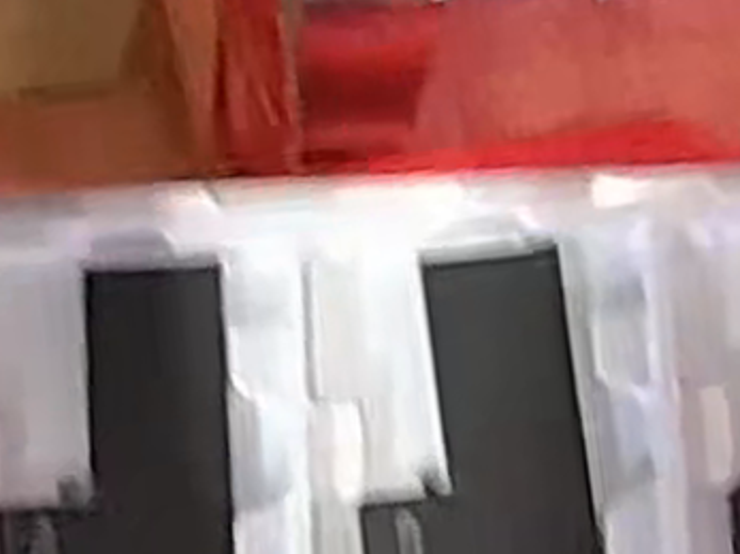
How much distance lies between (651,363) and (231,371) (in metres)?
0.117

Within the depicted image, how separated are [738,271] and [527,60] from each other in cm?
52.1

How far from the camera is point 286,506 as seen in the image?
1.490ft

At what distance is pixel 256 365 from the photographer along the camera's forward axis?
1.515 ft

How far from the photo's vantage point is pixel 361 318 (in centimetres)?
46.5

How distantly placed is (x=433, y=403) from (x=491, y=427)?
0.057 feet

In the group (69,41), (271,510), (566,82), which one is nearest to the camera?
(271,510)

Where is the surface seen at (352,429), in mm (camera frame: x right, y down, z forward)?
(-5, 42, 459)

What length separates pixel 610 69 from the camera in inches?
38.99

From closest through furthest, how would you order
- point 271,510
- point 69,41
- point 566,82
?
point 271,510 < point 69,41 < point 566,82

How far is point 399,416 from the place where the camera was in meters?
0.463

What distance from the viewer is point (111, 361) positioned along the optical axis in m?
0.462

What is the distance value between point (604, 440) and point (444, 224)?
7.5cm

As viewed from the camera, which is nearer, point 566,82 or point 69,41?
point 69,41

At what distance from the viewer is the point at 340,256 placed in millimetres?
466

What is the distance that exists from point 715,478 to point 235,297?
0.465 feet

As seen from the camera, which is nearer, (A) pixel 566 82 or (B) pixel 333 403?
(B) pixel 333 403

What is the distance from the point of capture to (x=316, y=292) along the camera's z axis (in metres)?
0.463

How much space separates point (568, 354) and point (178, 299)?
11.1cm

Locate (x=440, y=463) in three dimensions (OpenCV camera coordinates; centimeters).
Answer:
(2.0, 5.2, 46.3)

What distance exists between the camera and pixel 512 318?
47.1 centimetres

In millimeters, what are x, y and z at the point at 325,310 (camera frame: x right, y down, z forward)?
(-12, 9, 464)
